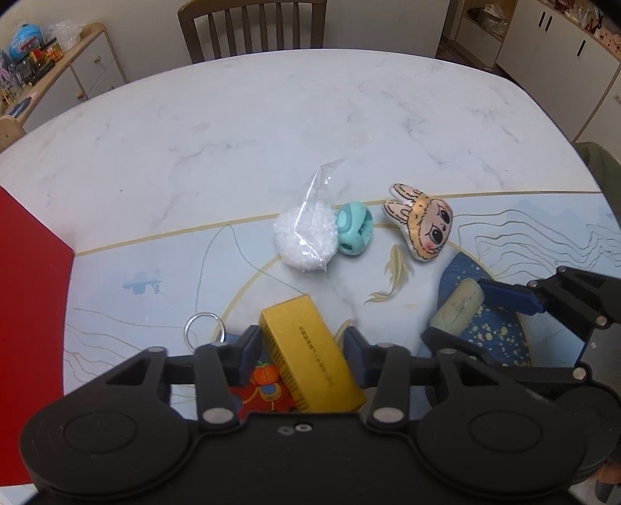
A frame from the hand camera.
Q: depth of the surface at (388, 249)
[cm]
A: 20.9cm.
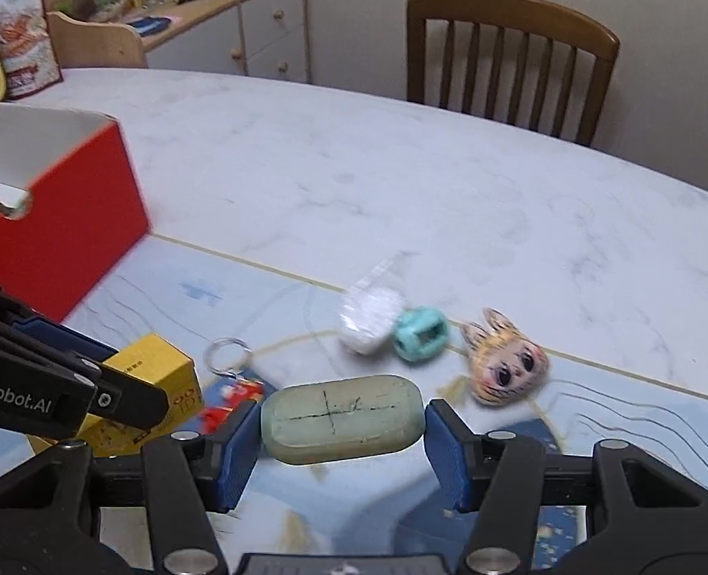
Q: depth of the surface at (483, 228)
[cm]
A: 41.7cm.
